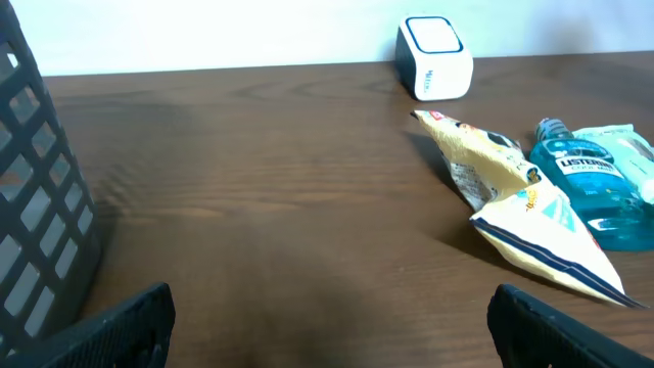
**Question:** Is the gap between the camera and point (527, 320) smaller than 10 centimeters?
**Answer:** yes

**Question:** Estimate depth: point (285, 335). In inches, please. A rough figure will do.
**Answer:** The camera is 9 inches from point (285, 335).

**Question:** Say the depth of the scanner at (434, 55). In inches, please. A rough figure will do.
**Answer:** About 18 inches from the camera.

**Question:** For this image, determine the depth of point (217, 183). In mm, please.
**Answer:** Roughly 346 millimeters from the viewpoint.

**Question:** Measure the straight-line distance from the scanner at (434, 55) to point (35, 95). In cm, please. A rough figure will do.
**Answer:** Around 43 centimeters, point to point.

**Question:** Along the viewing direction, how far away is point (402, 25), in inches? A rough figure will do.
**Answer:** That's 19 inches.

